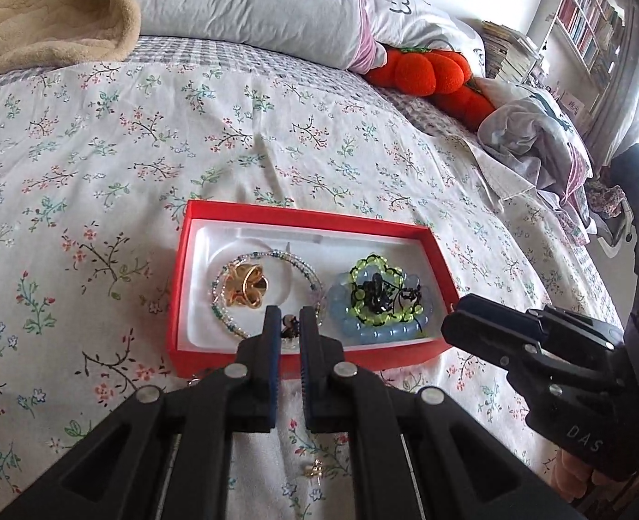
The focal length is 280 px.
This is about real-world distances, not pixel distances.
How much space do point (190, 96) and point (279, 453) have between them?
37.5cm

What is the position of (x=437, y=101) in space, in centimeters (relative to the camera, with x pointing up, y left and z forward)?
(46.4, -36.8, 70.6)

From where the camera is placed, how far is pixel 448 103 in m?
0.697

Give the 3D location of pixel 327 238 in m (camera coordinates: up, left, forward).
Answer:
(0.014, -0.005, 0.188)

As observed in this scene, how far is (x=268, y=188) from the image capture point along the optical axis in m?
0.257

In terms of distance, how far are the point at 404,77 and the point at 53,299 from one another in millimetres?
846

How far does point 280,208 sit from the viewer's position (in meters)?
0.170

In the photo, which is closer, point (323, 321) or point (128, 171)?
point (323, 321)

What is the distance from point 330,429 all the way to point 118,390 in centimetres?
12.6

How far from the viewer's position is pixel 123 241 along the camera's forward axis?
170 millimetres

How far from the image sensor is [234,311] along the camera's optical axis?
14.5 cm

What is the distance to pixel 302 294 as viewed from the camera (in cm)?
16.5

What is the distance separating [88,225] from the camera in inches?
6.33

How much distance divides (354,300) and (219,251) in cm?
8.5

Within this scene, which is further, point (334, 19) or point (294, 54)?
point (294, 54)

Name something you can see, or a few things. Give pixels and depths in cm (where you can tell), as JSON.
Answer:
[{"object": "lime green beaded band", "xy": [374, 263]}, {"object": "red jewelry box", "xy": [227, 360]}, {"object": "orange plush pumpkin", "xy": [431, 71], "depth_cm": 61.2}, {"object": "pale blue bead bracelet", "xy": [374, 334]}, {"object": "dark ornament", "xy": [377, 288], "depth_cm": 16.4}]

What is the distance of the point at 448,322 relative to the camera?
0.130m

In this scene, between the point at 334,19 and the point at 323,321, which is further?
the point at 334,19
